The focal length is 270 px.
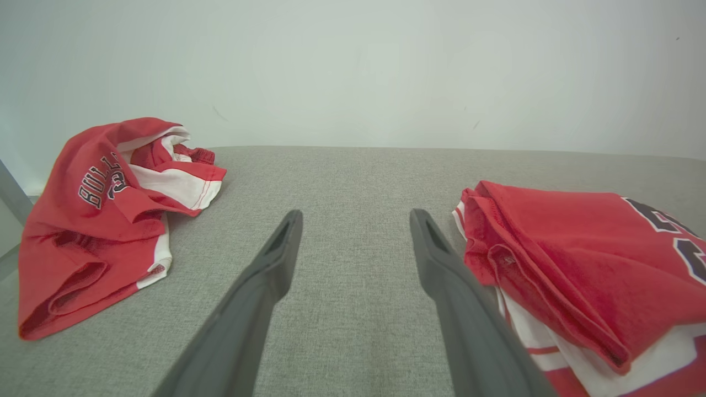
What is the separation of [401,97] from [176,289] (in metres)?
0.531

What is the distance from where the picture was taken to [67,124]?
1.988 ft

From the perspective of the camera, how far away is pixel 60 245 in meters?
0.234

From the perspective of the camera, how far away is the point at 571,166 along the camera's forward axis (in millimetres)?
384

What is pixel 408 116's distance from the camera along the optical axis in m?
0.586

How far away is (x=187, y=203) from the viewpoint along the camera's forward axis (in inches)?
11.43

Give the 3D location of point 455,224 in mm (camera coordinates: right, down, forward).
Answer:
(102, 14, 264)

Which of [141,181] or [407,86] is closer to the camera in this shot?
[141,181]

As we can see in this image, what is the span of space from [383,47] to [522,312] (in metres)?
0.522

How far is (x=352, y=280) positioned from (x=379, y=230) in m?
0.064

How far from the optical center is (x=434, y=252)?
8.5cm

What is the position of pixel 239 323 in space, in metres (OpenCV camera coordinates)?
(-0.027, 0.028, 0.063)

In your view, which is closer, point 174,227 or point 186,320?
point 186,320

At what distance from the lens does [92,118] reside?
599 millimetres

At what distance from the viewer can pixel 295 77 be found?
1.806 feet

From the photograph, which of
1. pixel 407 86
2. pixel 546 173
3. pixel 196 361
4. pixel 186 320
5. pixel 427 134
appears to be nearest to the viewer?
pixel 196 361

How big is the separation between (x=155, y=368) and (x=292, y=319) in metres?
0.092

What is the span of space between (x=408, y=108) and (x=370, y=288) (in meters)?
0.479

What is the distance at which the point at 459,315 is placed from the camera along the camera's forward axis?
0.068 m

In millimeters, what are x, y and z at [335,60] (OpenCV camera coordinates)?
(-36, -303, 533)

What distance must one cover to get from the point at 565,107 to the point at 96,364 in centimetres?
82.3

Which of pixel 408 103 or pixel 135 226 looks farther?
pixel 408 103

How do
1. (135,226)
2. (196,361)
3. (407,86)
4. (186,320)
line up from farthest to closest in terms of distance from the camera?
(407,86), (135,226), (186,320), (196,361)
